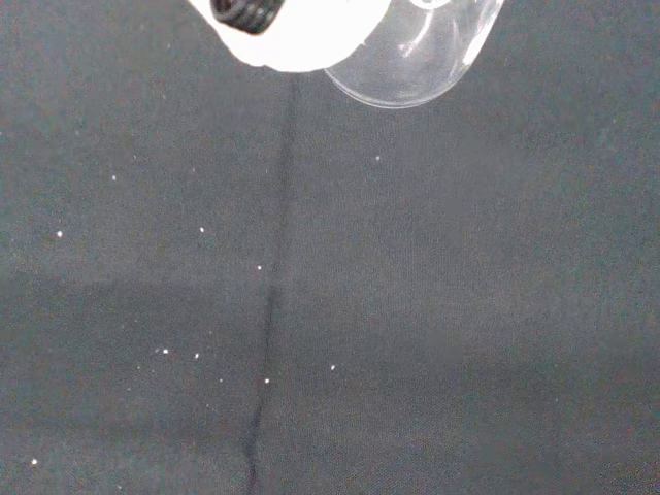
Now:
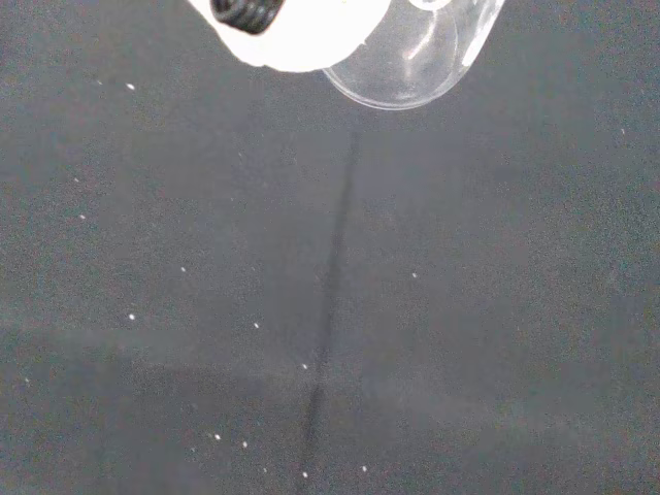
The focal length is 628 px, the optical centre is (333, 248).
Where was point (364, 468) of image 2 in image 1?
[333, 367]
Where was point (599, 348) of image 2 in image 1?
[594, 211]
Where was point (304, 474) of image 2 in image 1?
[266, 380]
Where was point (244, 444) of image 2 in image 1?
[197, 356]
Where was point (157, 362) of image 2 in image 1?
[91, 279]
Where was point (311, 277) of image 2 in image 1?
[260, 172]
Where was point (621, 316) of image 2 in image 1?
[617, 174]
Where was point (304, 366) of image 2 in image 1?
[258, 267]
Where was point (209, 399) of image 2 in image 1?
[154, 312]
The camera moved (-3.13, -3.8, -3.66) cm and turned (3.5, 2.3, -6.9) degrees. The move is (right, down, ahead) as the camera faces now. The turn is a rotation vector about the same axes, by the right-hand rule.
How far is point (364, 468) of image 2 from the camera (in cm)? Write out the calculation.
Match in image 1: (333, 367)
Lens distortion: small
Corrected for the turn = (333, 367) rotated by (-3.5, -2.3, 6.9) degrees = (291, 405)
Shift in x = 291 - 364 = -73 px
Pixels from centre = 291 - 333 = -42 px
Depth = (focal length · move right - pixels from centre · move ahead) / shift = (628 · (-3.13) - (-42) · (-3.66)) / (-73) = (-1965.64 - 153.72) / (-73) = -2119.36 / (-73) = 29.0 cm
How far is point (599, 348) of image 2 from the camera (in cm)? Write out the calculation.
Match in image 1: (594, 211)
Lens distortion: small
Corrected for the turn = (594, 211) rotated by (-3.5, -2.3, 6.9) degrees = (565, 279)
Shift in y = 279 - 348 = -69 px
Pixels from centre = 279 - 248 = 31 px
Depth = (focal length · move down - pixels from centre · move ahead) / shift = (628 · (-3.8) - 31 · (-3.66)) / (-69) = (-2386.4 - (-113.46)) / (-69) = -2272.94 / (-69) = 32.9 cm
